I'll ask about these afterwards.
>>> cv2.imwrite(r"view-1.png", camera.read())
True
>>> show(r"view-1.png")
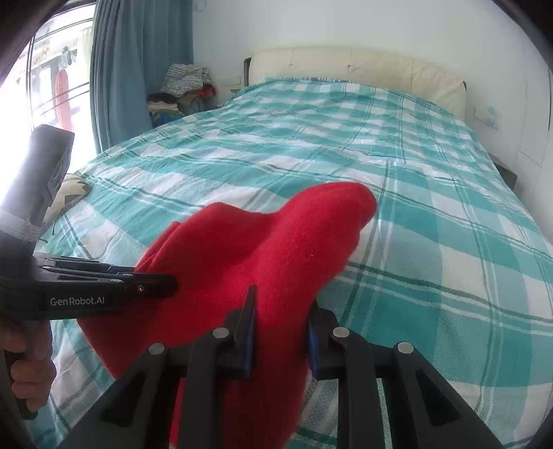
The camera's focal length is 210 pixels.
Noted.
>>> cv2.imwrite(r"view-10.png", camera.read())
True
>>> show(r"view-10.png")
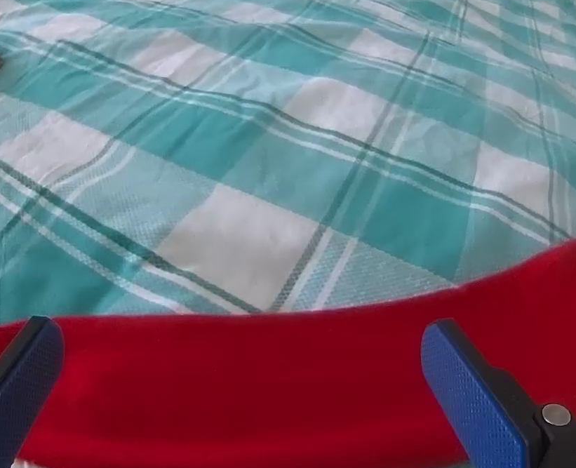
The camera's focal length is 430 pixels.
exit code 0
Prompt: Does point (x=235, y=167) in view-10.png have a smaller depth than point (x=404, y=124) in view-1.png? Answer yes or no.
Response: yes

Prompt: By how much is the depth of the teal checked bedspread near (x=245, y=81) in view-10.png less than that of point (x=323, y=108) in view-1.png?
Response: 0.578m

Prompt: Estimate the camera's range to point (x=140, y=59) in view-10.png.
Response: roughly 0.388m

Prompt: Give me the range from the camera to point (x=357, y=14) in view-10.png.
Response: roughly 0.554m

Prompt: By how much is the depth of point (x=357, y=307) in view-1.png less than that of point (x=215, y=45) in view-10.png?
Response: 0.244m

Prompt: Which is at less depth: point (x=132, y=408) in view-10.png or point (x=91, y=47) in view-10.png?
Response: point (x=132, y=408) in view-10.png

